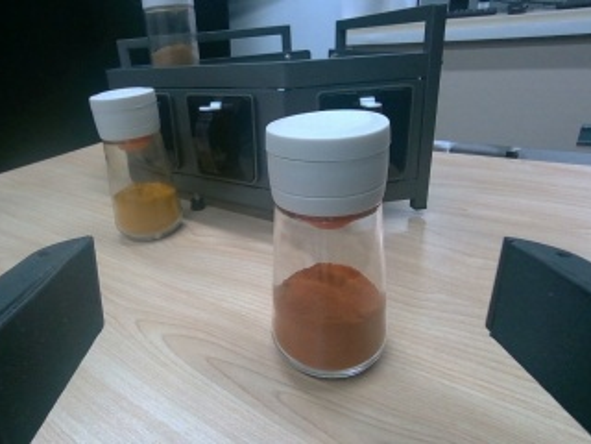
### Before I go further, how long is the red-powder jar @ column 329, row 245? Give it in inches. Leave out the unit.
6.0

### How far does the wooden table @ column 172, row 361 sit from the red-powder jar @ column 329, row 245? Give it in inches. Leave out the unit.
5.5

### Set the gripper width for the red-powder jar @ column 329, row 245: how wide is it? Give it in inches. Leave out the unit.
2.3

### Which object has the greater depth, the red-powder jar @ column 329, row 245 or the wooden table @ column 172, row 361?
wooden table

